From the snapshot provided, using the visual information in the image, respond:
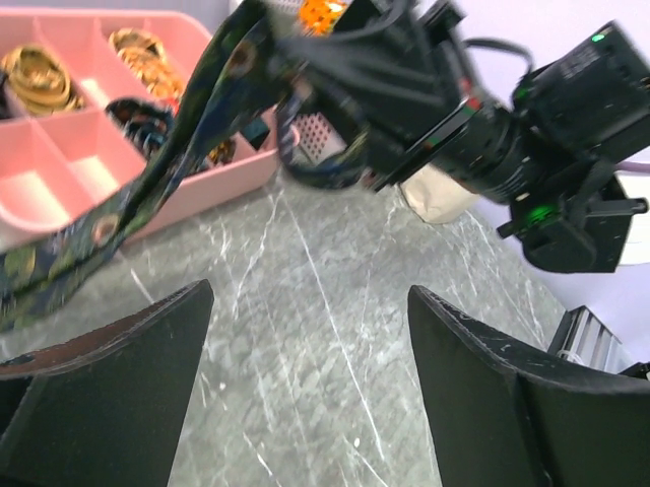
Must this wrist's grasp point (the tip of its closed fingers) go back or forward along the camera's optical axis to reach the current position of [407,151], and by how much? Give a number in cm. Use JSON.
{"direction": "forward", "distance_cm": 5.4}

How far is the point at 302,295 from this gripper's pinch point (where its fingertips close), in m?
0.304

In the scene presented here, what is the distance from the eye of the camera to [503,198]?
277mm

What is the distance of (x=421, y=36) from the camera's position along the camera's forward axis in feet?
0.712

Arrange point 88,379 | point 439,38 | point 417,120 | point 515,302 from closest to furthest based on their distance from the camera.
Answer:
point 88,379
point 417,120
point 439,38
point 515,302

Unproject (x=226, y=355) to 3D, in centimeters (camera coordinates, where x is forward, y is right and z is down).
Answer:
(37.1, -9.0, 10.2)

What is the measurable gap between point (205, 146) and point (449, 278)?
18.71 inches

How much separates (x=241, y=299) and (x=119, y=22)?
34.0cm

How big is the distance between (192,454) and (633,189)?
0.376 meters

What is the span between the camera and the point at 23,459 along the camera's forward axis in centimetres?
6.2

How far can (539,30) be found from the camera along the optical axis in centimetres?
64.2

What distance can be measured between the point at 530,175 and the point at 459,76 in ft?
0.335

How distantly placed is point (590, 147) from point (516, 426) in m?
0.230

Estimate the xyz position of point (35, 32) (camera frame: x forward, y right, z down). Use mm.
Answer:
(384, -282, -208)

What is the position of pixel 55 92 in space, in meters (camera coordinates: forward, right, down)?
(0.354, -0.242, -0.138)

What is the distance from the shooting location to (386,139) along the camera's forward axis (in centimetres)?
19.7

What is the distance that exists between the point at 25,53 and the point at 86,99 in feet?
0.203

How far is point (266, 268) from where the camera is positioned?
449 mm

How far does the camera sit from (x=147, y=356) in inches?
3.86

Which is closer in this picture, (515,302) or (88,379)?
(88,379)

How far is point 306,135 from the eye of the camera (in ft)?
1.823

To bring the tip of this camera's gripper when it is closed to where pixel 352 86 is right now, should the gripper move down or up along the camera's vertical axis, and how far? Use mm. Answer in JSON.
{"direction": "up", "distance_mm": 86}

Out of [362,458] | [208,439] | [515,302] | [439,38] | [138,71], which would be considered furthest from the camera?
[515,302]

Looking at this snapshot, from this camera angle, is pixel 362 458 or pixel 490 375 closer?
pixel 490 375

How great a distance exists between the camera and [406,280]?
54.9cm

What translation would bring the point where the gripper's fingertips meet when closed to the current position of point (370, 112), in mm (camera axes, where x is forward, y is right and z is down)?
(32, 27, -79)

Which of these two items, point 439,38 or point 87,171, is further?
point 87,171
